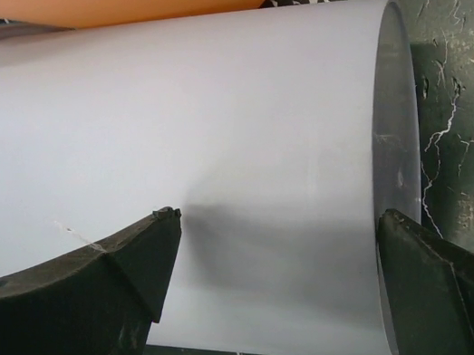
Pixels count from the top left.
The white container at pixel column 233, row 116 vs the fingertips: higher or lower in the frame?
higher
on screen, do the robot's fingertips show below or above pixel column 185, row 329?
above
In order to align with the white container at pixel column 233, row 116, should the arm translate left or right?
left
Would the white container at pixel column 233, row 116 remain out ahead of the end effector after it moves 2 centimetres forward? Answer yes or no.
yes
